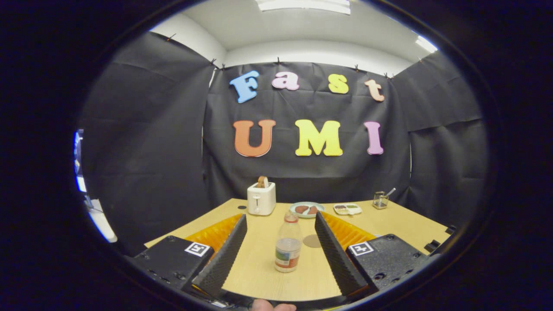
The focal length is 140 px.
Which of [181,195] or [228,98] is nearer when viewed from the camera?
[181,195]

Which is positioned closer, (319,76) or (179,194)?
(179,194)

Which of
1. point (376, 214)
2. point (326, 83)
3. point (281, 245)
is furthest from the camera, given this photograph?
point (326, 83)

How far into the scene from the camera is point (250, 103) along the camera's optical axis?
1028 mm

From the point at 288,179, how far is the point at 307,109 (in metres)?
0.620

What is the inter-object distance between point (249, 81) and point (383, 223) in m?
1.497

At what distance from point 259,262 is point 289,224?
0.209 m

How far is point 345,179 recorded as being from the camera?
932 millimetres

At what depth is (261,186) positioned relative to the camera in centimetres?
73.4

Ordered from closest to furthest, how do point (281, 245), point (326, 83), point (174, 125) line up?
point (281, 245), point (174, 125), point (326, 83)

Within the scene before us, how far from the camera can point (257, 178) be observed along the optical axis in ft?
3.155

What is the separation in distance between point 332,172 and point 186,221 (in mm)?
1122

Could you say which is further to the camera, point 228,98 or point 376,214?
point 228,98

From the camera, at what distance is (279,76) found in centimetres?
103.8

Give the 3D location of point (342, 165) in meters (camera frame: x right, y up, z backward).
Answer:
(0.441, -0.037, -0.937)

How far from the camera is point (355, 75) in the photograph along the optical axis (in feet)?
3.278

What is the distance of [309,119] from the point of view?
994mm

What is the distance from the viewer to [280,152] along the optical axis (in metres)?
0.968

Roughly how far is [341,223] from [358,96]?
4.187 ft

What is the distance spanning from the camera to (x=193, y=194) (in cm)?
86.4

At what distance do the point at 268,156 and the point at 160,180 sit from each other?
30.12 inches

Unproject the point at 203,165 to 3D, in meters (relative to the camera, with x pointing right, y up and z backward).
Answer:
(-0.597, -0.041, -0.988)

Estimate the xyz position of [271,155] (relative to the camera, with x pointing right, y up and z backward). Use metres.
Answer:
(-0.062, 0.045, -0.969)
